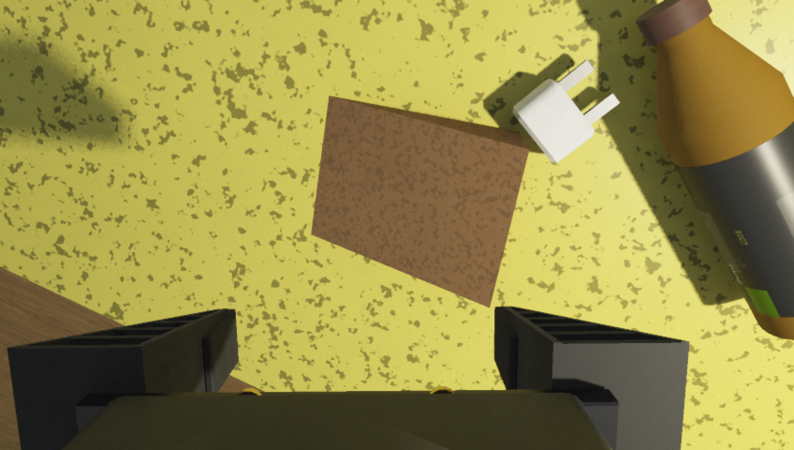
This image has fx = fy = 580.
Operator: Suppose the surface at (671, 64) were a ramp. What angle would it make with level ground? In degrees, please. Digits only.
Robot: 56
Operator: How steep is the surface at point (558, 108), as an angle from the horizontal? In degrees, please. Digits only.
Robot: 0
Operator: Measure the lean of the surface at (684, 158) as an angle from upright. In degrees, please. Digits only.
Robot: 24
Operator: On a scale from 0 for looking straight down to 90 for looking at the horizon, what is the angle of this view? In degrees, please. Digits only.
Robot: 19
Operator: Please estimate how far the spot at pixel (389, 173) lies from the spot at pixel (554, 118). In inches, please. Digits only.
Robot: 3.6
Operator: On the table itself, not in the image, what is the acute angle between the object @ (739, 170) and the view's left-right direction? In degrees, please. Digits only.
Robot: 57
